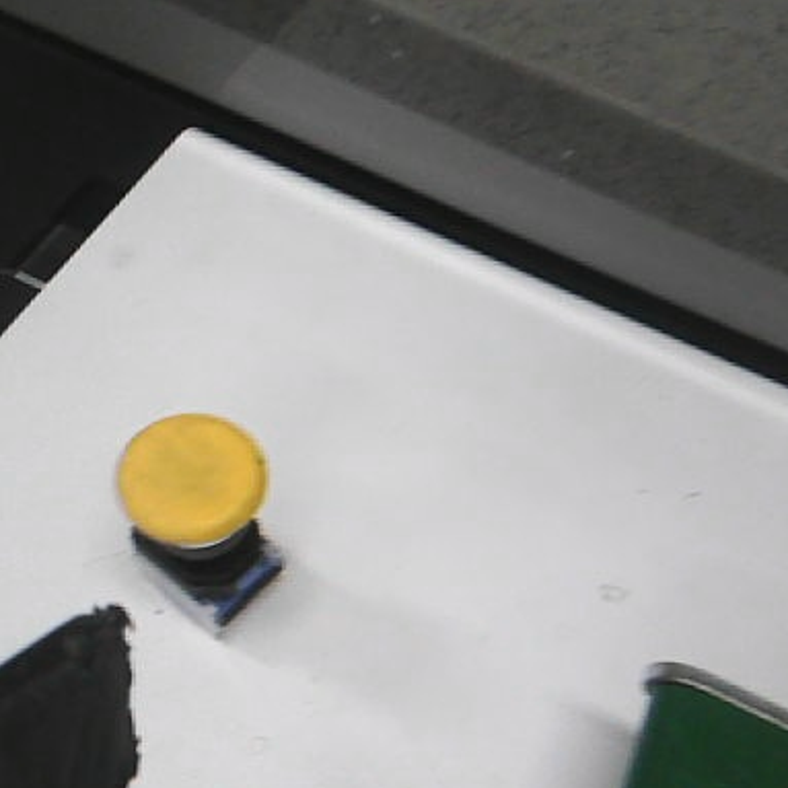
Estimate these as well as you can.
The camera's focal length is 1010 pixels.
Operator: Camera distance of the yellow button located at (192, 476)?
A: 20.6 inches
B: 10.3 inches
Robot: B
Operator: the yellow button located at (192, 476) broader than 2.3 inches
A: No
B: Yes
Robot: A
